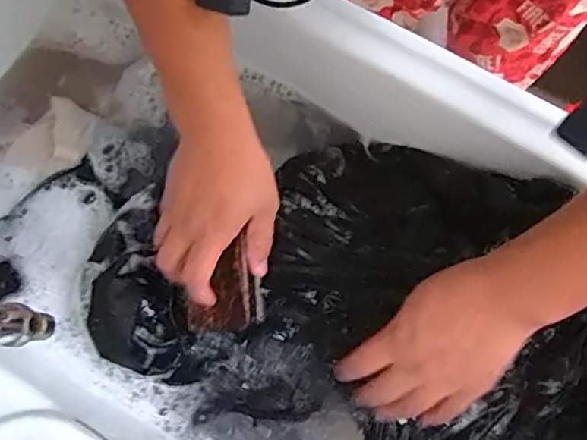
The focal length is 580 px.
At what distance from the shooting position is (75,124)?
626 millimetres

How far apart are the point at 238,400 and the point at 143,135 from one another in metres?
0.29

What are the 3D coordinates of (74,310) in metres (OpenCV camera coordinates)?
(-0.201, 0.085, 0.554)

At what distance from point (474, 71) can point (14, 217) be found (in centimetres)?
45.6

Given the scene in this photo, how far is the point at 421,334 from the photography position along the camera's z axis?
38.7 centimetres

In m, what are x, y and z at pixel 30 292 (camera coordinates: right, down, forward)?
(-0.246, 0.070, 0.570)

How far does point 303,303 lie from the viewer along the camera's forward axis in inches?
21.24

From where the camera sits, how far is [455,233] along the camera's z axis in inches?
19.80

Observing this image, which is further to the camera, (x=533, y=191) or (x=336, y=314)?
(x=336, y=314)

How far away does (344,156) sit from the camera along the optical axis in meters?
0.59

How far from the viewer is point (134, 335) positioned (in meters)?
0.53

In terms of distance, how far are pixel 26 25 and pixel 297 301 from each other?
417 mm

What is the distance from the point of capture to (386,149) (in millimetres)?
576

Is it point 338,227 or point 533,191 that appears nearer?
point 533,191

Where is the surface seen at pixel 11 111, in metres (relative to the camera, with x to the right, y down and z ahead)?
(-0.294, -0.113, 0.652)

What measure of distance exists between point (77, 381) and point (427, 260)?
336 millimetres

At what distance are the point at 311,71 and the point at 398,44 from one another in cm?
13.1

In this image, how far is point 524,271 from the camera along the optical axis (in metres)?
0.35

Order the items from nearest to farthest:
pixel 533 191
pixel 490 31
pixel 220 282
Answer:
1. pixel 533 191
2. pixel 220 282
3. pixel 490 31

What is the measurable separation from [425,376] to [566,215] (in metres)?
0.15

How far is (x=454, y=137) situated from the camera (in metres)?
0.54

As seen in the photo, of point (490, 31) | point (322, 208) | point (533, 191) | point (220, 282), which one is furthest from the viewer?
point (490, 31)

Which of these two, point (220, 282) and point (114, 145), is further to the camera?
point (114, 145)
